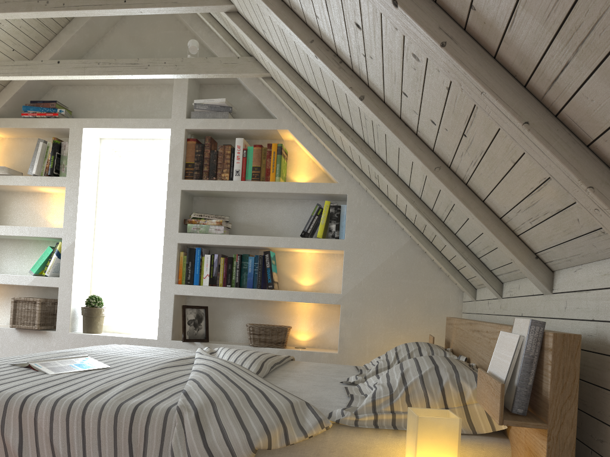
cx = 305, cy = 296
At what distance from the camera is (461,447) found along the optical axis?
1.21 metres

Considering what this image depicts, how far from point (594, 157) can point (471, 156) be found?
44cm

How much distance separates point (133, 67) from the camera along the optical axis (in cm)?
275

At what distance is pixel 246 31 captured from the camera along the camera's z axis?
2078 millimetres

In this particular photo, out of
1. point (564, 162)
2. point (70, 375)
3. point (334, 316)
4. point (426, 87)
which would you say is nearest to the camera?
point (564, 162)

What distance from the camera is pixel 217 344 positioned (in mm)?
3198

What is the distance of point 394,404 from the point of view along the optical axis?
4.25 feet

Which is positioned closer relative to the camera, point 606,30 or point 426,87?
point 606,30

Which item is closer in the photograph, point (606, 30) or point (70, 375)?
point (606, 30)

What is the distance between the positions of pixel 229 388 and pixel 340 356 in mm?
1747

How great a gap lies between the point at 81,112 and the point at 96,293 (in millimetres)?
1250

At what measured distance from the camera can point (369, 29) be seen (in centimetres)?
108

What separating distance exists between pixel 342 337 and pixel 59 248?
1930 millimetres

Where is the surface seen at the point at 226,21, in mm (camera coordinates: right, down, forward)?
(-375, -1316, 2506)

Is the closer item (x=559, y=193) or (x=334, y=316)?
(x=559, y=193)

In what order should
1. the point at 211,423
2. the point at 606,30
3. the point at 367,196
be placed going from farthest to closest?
the point at 367,196, the point at 211,423, the point at 606,30

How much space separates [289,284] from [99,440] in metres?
2.13

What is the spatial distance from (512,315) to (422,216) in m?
0.49

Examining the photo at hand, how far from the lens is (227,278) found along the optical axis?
3.24 meters

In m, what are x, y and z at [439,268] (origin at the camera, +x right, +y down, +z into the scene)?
(0.77, -0.16, 2.99)

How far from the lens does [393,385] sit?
137 centimetres

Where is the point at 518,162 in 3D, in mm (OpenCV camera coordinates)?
(397, -249, 973)

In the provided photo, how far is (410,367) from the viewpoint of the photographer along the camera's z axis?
57.0 inches
